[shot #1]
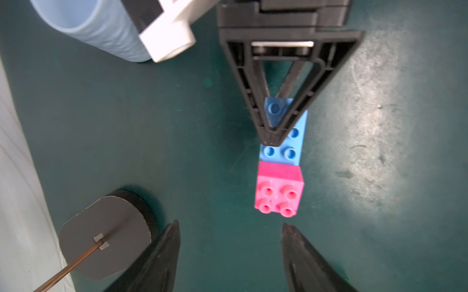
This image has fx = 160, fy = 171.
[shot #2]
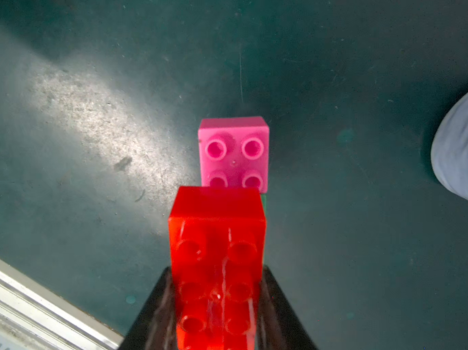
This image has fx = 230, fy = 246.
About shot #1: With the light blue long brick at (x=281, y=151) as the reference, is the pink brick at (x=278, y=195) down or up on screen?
Down.
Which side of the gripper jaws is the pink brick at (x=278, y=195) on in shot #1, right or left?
Right.
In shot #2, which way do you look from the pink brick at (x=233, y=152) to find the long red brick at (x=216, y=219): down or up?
Down.
